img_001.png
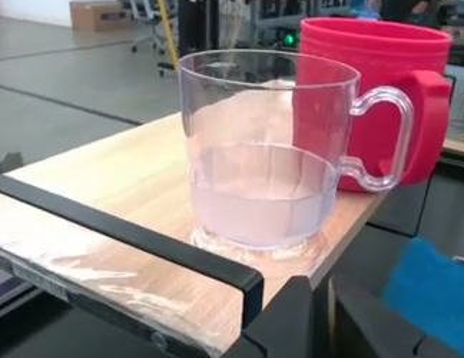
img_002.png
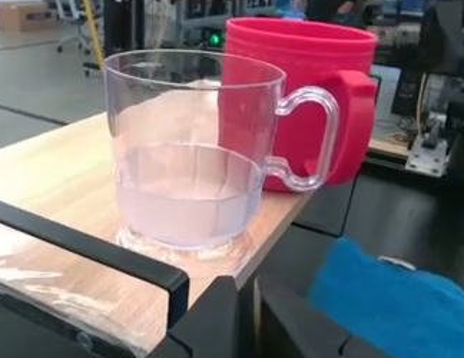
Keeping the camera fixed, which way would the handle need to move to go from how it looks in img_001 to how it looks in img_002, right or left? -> Left
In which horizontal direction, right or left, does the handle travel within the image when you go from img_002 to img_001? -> Right
